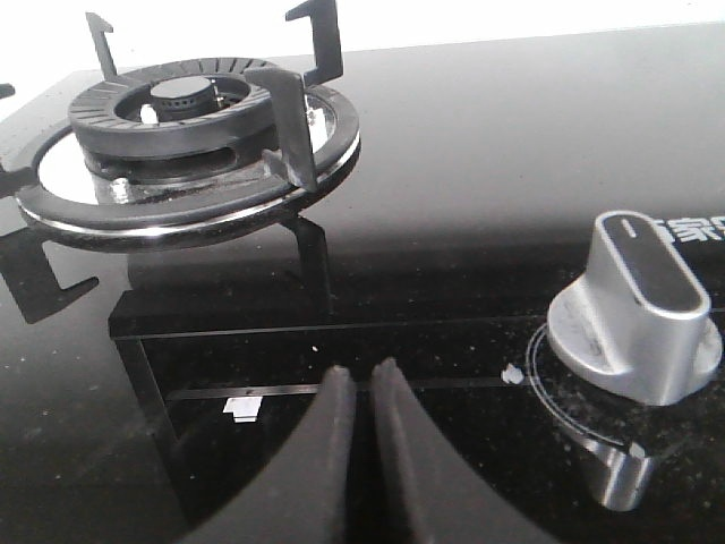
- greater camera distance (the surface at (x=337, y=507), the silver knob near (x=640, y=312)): the silver knob near (x=640, y=312)
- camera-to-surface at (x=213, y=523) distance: 0.063 m
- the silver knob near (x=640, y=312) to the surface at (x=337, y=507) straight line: 0.096 m
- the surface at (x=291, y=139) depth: 0.240 m
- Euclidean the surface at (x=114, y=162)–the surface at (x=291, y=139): 0.106 m
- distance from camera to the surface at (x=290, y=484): 0.071 m
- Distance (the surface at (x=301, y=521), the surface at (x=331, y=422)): 0.025 m
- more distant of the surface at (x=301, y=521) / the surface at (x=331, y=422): the surface at (x=331, y=422)
